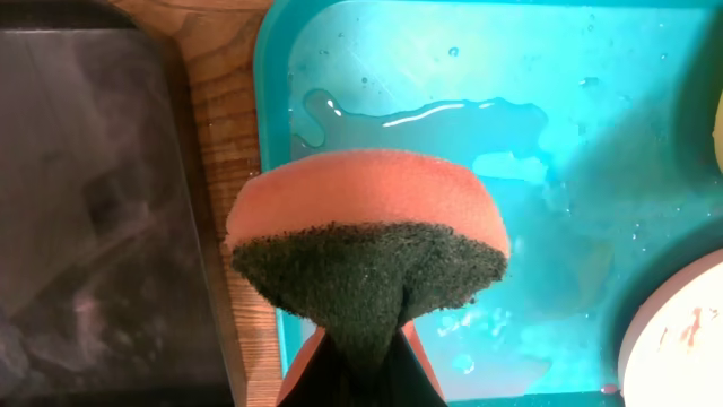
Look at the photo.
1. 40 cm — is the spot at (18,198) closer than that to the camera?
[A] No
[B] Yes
B
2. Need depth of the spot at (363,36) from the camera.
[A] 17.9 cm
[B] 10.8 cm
A
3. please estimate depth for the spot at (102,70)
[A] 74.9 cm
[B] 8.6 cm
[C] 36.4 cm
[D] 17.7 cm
D
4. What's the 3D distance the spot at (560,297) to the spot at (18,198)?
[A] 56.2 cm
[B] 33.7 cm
B
